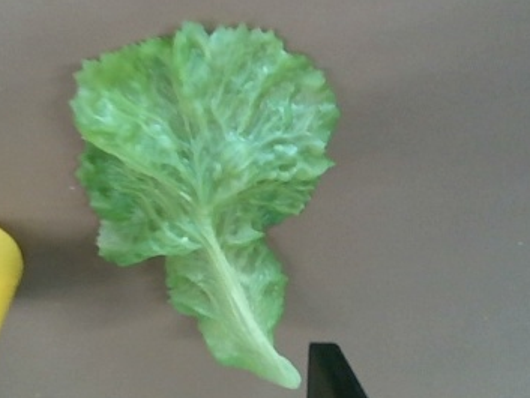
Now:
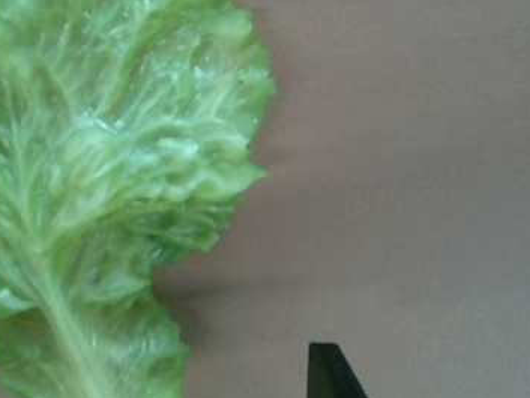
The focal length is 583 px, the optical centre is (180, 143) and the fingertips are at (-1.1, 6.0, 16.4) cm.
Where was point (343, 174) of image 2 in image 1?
[381, 164]
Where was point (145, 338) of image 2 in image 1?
[261, 270]
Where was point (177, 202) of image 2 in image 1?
[284, 181]
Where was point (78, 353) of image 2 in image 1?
[228, 274]
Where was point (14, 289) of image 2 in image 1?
[190, 236]
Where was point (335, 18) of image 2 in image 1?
[372, 71]
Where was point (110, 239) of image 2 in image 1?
[238, 208]
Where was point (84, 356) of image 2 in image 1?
[231, 277]
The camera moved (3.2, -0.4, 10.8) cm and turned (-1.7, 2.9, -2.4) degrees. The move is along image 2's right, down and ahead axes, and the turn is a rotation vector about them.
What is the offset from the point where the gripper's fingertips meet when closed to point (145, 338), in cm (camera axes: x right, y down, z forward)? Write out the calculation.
In image 1: (261, 270)
Lens distortion: small
With the camera's turn undone = (261, 270) rotated by (1.7, -2.9, 2.4) degrees = (226, 254)
Shift in y = 254 - 338 = -84 px
Pixels from centre = 254 - 143 = 111 px
Depth = (focal length · move down - pixels from centre · move ahead) / shift = (583 · (-0.4) - 111 · 10.8) / (-84) = (-233.2 - 1198.8) / (-84) = -1432 / (-84) = 17.0 cm
Right of the camera = (x - centre x) · depth / focal length = (145 - 180) · 17.0 / 583 = -1.0 cm
Down from the camera = (y - centre y) · depth / focal length = (338 - 143) · 17.0 / 583 = 5.7 cm
Offset = (right, down, depth) - fingertips = (-1.0, 5.7, 17.0) - (-1.1, 6.0, 16.4) = (0.1, -0.3, 0.6) cm
Would closing now pinch that exact spot? maybe
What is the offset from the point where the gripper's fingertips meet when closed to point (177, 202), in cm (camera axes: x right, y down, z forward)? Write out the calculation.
In image 1: (284, 181)
Lens distortion: small
With the camera's turn undone = (284, 181) rotated by (1.7, -2.9, 2.4) degrees = (252, 167)
Shift in x = 252 - 177 = 75 px
Pixels from centre = 252 - 180 = 72 px
Depth = (focal length · move right - pixels from centre · move ahead) / shift = (583 · 3.2 - 72 · 10.8) / 75 = (1865.6 - 777.6) / 75 = 1088 / 75 = 14.5 cm
Right of the camera = (x - centre x) · depth / focal length = (177 - 180) · 14.5 / 583 = -0.1 cm
Down from the camera = (y - centre y) · depth / focal length = (202 - 143) · 14.5 / 583 = 1.5 cm
Offset = (right, down, depth) - fingertips = (-0.1, 1.5, 14.5) - (-1.1, 6.0, 16.4) = (1.0, -4.5, -1.9) cm
Would closing now pinch that exact spot? no
